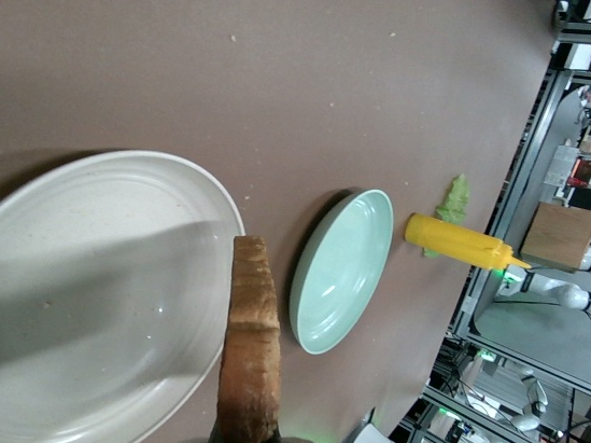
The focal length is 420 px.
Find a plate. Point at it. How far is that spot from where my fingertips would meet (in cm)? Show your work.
Where the fingertips would meet: pixel (248, 421), depth ≈ 16.4 cm
Plate: pixel (343, 255), depth ≈ 50.6 cm
Ahead = object depth - fingertip depth = 50.6 - 16.4 = 34.2 cm
Right of the fingertips ≈ 9.4 cm
Down from the fingertips ≈ -7.1 cm
Total distance = √(ahead² + right² + down²) = √(34.2² + 9.4² + (-7.1)²) = 36.2 cm
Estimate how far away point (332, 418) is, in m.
0.738
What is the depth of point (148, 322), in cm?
28.2
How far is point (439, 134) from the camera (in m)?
0.637
